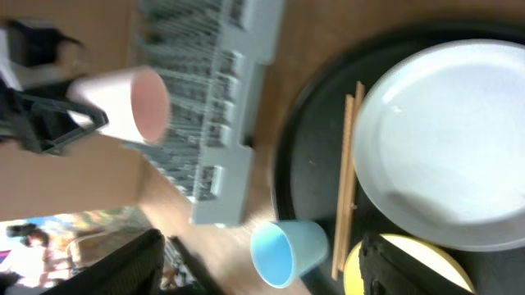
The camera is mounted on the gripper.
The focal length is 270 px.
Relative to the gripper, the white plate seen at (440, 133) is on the right.
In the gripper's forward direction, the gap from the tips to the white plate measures 18 cm.
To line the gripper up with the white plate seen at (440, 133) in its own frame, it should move 18 cm right and 3 cm down.
